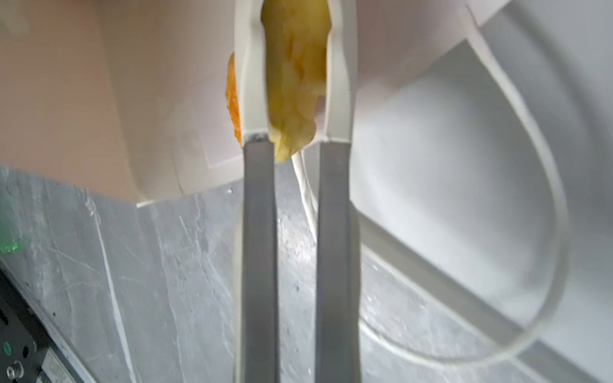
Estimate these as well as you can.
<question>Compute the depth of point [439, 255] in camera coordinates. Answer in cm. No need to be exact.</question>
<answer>16 centimetres.</answer>
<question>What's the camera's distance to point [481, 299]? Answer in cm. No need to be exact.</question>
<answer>16 centimetres.</answer>
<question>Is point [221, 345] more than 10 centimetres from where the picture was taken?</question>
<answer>Yes.</answer>
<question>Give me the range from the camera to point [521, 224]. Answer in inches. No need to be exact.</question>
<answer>6 inches.</answer>
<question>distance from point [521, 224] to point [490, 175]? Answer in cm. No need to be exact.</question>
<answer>2 centimetres.</answer>
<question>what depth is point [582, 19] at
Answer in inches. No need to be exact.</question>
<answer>5 inches.</answer>
